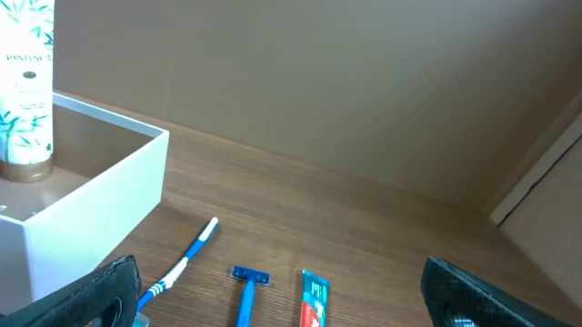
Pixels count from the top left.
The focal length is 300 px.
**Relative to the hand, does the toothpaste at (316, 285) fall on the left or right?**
right

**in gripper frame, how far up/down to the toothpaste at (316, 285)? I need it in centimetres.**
down 19

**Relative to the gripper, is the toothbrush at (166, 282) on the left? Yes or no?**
yes

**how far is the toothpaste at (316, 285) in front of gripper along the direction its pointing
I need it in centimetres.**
17

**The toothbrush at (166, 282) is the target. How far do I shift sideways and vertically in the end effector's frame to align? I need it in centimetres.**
left 11 / down 14

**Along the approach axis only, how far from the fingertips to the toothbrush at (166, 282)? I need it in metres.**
0.13

